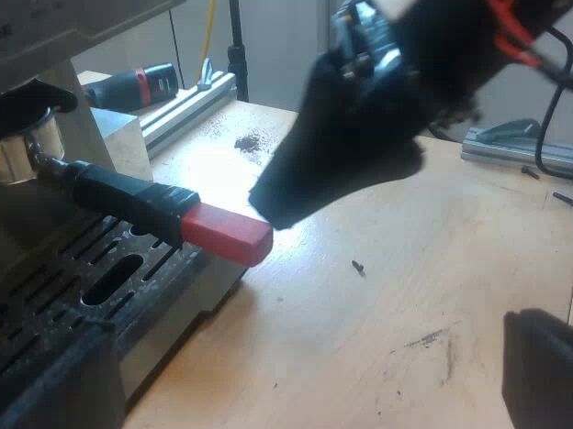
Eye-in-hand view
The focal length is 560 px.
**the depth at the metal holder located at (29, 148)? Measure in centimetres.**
~32.5 cm

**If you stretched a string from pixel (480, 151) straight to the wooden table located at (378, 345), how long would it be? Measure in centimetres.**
~31.0 cm

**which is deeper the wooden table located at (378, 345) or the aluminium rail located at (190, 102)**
the aluminium rail

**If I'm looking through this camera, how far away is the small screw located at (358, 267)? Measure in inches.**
~19.2 in

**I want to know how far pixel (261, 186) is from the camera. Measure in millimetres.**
~236 mm

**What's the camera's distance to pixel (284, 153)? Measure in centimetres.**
~22.6 cm

